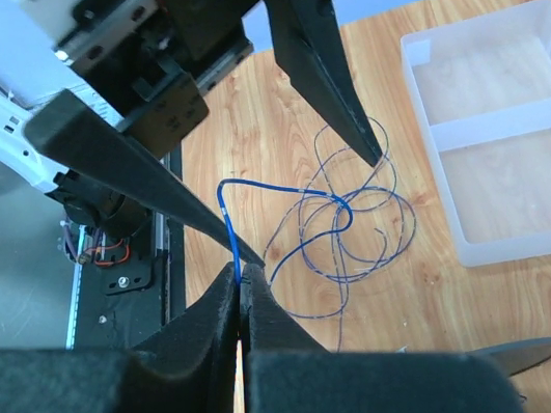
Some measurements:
Prompt: Checking: how far is point <349, 263> from my camera right now, in millimetres? Reply in plain English.
Response: Its depth is about 496 millimetres.

Prompt: Hey, which is nearer the camera, point <362, 0> or point <392, 232>? Reply in plain English.
Response: Point <392, 232> sits closer.

Prompt: distance from camera to point <208, 25>, in millimetres? Reply in plain English.
Response: The depth is 176 millimetres.

